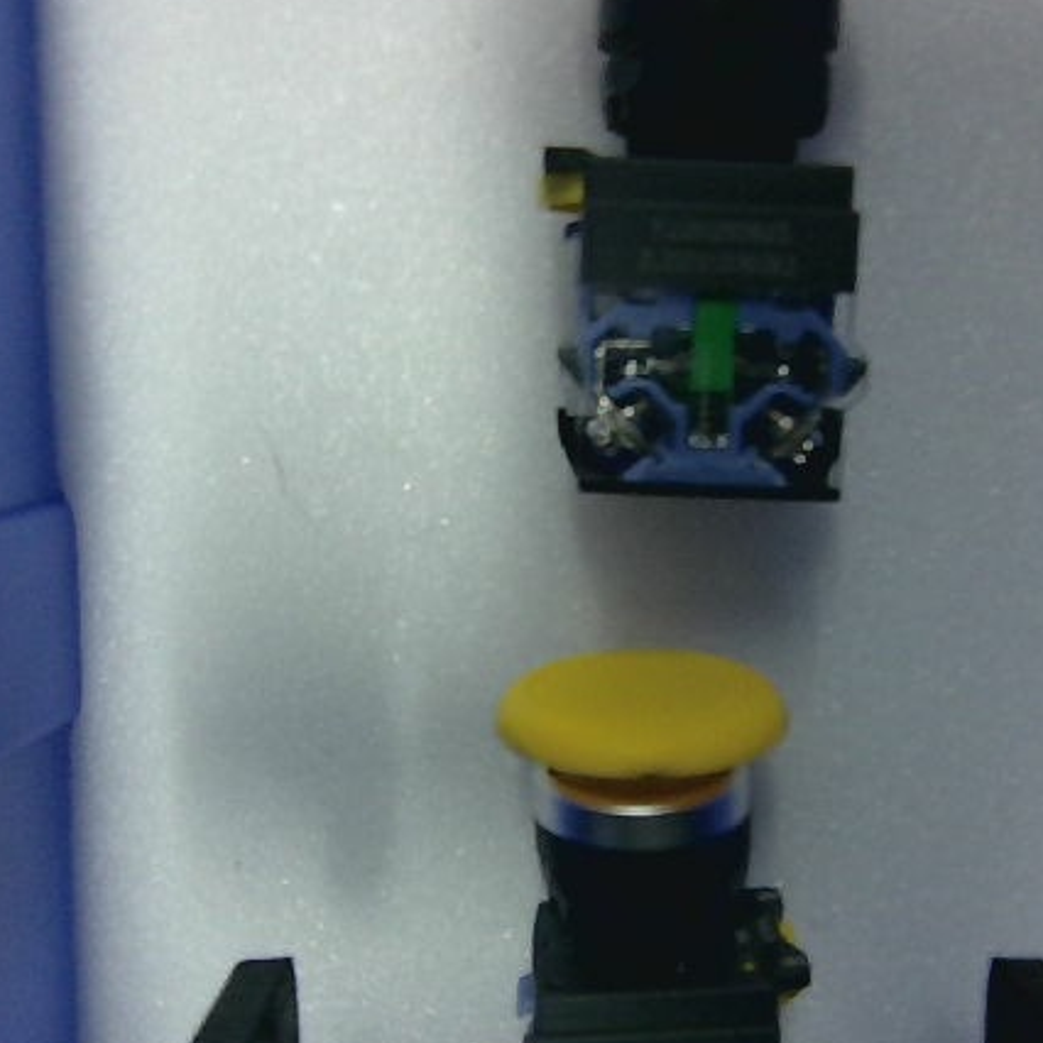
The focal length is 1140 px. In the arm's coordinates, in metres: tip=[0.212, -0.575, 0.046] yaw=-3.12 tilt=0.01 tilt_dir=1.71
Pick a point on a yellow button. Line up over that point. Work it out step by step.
Yellow button: pixel (610, 716)
Spot straight below the gripper: (652, 982)
Error right in the image ≈ -0.005 m
Error up in the image ≈ 0.039 m
Image right, in the arm's axes = (cos(yaw), sin(yaw)) = (cos(-3.12), sin(-3.12)) = (-1.000, -0.022)
Image up, in the arm's axes = (-sin(yaw), cos(yaw)) = (0.022, -1.000)
Move = error right × image right + error up × image up = -0.005 × (-1.000, -0.022) + 0.039 × (0.022, -1.000) = (0.006, -0.039) m
Goal = tip + move = (0.212, -0.575) + (0.006, -0.039) = (0.218, -0.614) m
Distance to move = √(0.006² + (-0.039)²) = 0.039 m
Lined up to begin with (within 0.02 m)? 0.039 ≥ 0.02, so no
